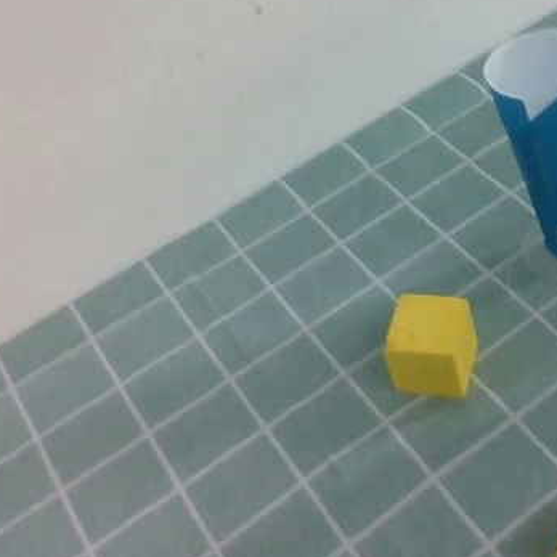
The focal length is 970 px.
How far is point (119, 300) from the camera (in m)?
0.59
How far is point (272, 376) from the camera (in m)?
0.53
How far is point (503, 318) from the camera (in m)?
0.53
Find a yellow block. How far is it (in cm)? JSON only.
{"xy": [430, 342], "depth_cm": 47.4}
